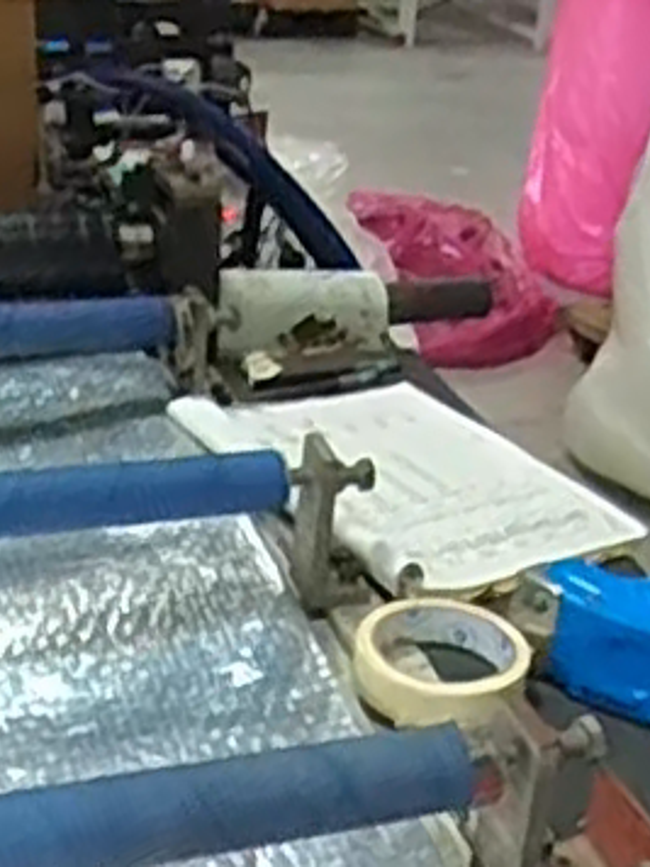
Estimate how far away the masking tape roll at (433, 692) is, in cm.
77.2
